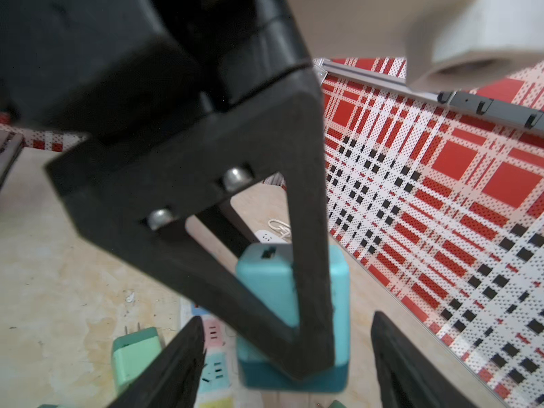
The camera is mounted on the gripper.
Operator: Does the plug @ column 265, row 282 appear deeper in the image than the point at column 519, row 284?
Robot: No.
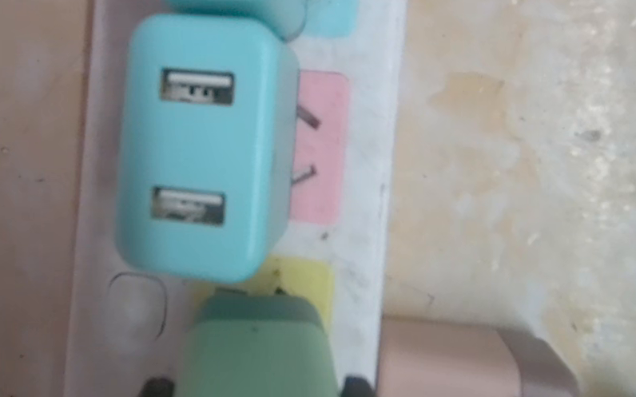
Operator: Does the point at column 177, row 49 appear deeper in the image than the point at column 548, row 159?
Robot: No.
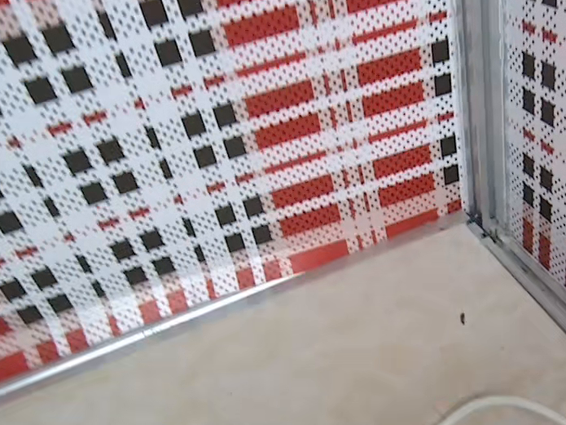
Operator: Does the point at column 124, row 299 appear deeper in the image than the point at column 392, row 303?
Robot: Yes.
